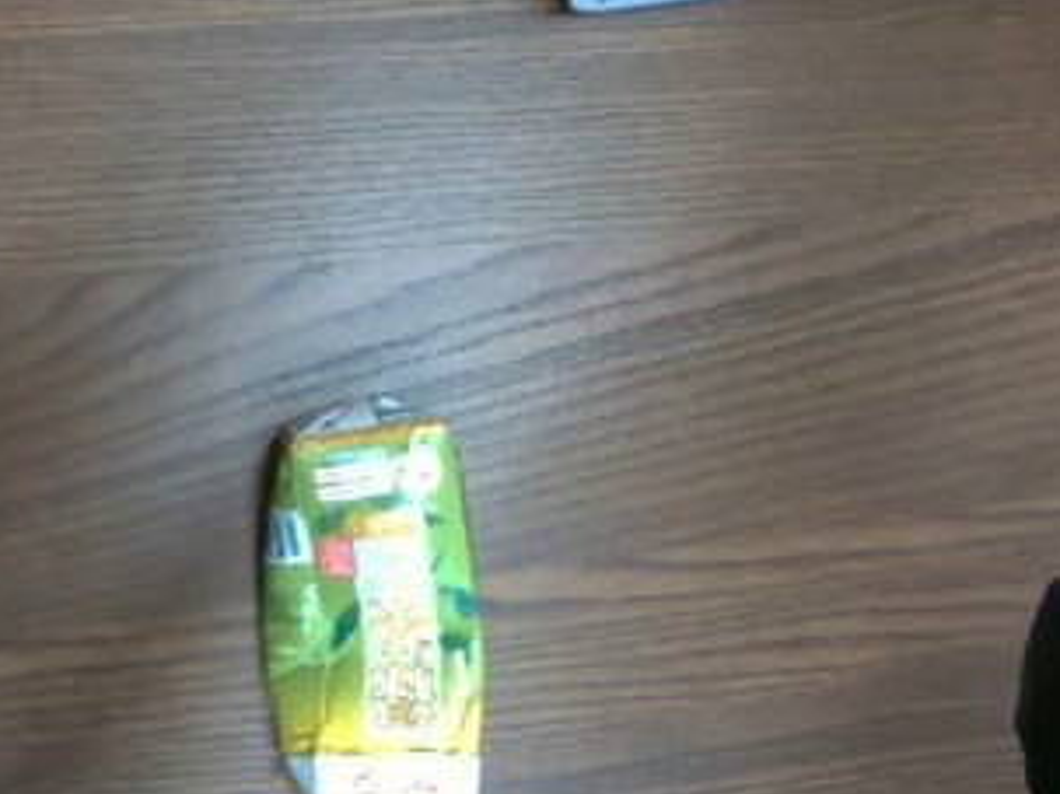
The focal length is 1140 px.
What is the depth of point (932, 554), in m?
0.445
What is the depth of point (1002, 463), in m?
0.456
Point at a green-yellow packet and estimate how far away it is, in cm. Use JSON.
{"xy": [376, 641], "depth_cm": 37.1}
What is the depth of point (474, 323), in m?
0.428
